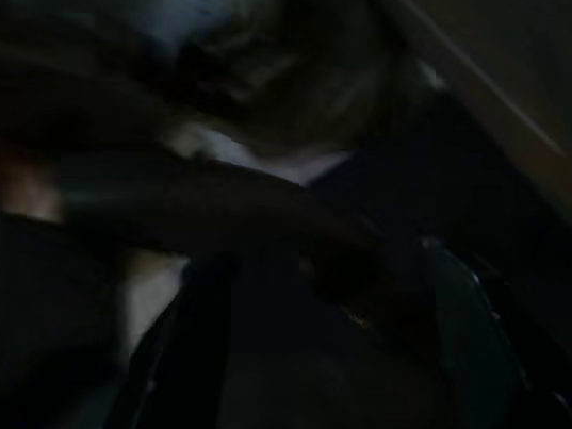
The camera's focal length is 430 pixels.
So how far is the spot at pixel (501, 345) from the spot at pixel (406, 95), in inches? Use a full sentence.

Measured point to point, the spot at pixel (501, 345) and the spot at pixel (406, 95) are 33 inches apart.

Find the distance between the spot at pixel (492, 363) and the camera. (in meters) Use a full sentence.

The camera is separated from the spot at pixel (492, 363) by 0.08 meters.

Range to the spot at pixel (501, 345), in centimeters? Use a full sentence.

The distance between the lens and the spot at pixel (501, 345) is 7 centimeters.

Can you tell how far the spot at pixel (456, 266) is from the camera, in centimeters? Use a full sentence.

The camera is separated from the spot at pixel (456, 266) by 9 centimeters.

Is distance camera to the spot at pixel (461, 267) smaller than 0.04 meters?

No

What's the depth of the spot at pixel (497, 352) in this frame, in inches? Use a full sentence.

The camera sees the spot at pixel (497, 352) at a depth of 3 inches.

